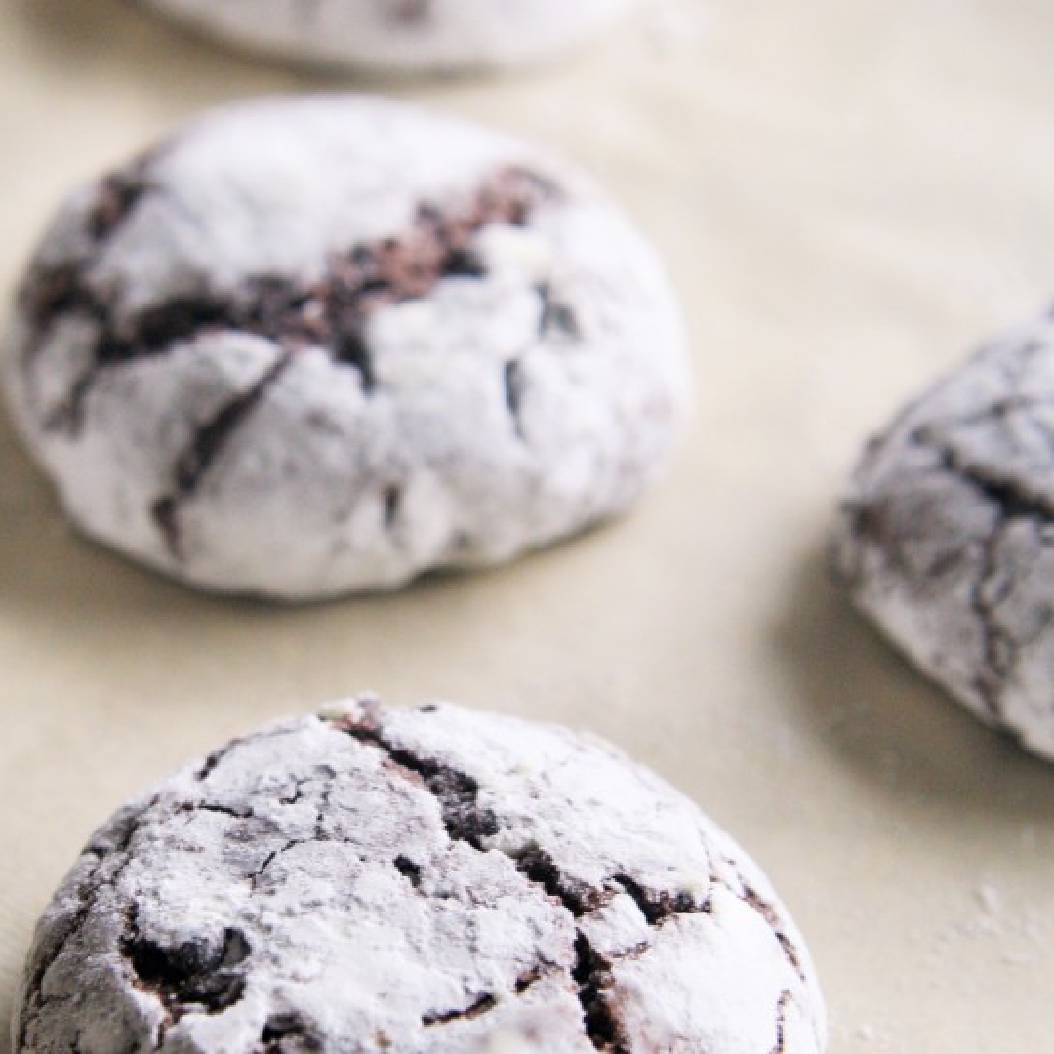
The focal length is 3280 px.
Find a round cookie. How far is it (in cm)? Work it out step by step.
Position in the image: (420, 1037)
Edge pixels: (14, 1023), (818, 1051)
Size in pixels = √((818 − 14)² + (1051 − 1023)²) = 804 px
Physical size ≈ 5.4 cm
Distance = focal length × physical size ÷ size in pixels = 3280 × 5.4 ÷ 804 = 22.0 cm
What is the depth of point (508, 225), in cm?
27.7
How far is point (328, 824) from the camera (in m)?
0.228
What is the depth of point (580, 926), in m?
0.224
